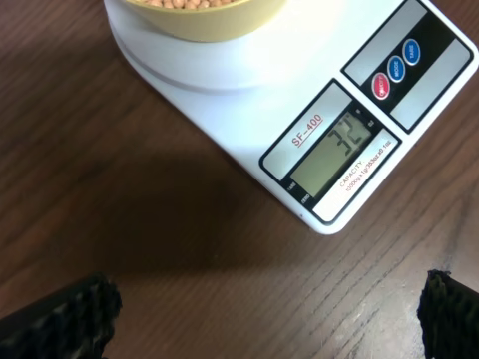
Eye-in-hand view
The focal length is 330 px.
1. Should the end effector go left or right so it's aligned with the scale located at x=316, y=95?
right
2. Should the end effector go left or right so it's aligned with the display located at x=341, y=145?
right
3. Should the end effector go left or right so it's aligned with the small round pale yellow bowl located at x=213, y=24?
left
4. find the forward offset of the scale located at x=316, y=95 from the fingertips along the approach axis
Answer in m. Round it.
0.12 metres
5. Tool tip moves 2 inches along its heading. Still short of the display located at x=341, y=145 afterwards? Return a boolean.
true
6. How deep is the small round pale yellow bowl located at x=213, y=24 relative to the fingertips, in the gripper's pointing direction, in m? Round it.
0.09 metres
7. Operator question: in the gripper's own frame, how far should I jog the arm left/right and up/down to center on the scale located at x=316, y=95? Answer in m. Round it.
right 0.03 metres, up 0.03 metres
